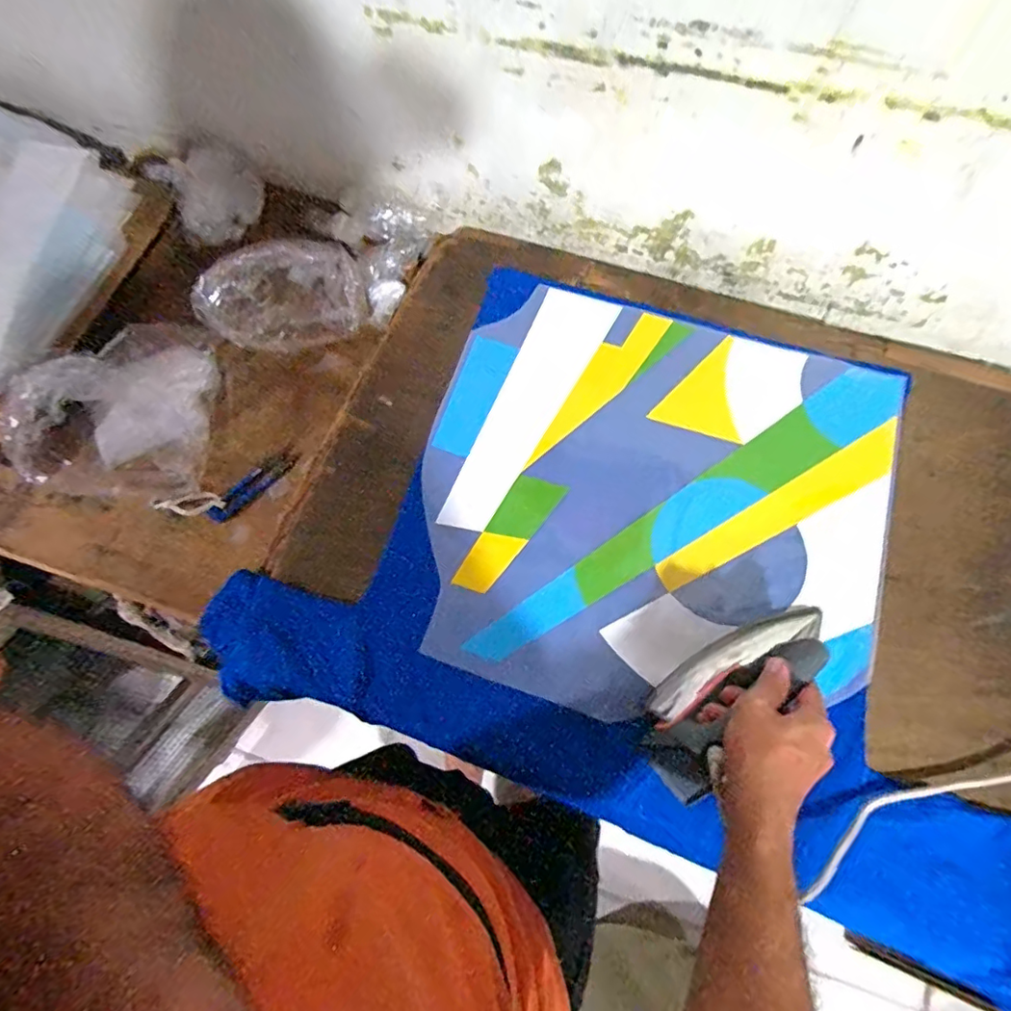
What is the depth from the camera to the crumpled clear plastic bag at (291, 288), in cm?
68.3
